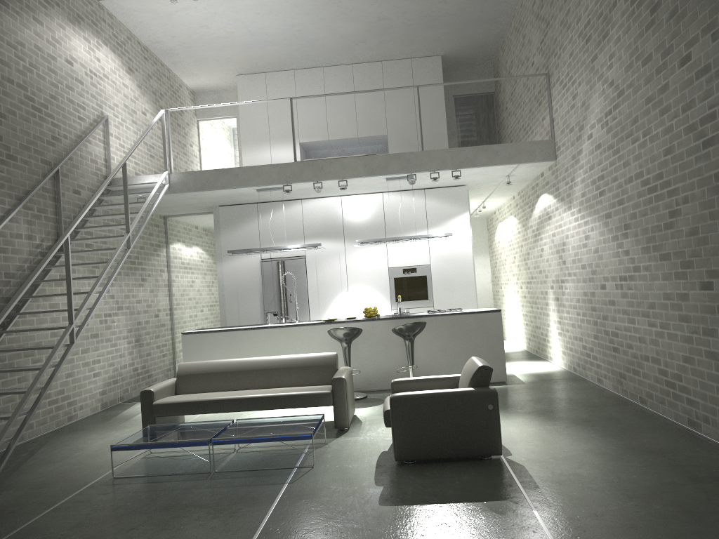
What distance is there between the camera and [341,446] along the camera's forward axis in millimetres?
5524

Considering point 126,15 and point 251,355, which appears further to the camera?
point 126,15

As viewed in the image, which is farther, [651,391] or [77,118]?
[77,118]

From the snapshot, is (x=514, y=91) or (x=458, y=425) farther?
(x=514, y=91)

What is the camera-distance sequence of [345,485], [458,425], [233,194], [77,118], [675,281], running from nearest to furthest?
1. [345,485]
2. [458,425]
3. [675,281]
4. [77,118]
5. [233,194]

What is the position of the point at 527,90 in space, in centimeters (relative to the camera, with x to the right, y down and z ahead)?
(276, -293, 1023)

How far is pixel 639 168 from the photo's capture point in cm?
587

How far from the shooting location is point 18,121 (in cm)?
708

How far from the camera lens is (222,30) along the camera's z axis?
10675mm

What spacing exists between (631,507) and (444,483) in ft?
3.96

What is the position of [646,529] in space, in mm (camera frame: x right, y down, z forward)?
(1508, 1367, 3273)

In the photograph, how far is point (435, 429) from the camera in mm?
4776

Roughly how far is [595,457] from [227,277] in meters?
7.25

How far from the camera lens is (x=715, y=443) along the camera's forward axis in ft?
15.6

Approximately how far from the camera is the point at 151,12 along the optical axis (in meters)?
9.82

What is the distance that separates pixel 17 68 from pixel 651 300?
726 cm

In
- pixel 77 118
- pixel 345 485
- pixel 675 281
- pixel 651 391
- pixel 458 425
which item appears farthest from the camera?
pixel 77 118

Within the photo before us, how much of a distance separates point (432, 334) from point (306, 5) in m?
5.66

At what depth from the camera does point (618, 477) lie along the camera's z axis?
413cm

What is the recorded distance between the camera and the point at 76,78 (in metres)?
8.50

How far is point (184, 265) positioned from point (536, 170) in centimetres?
629

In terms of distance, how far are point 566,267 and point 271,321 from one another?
4.86 metres

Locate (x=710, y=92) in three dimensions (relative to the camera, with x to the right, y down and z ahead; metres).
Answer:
(2.52, -1.27, 4.47)
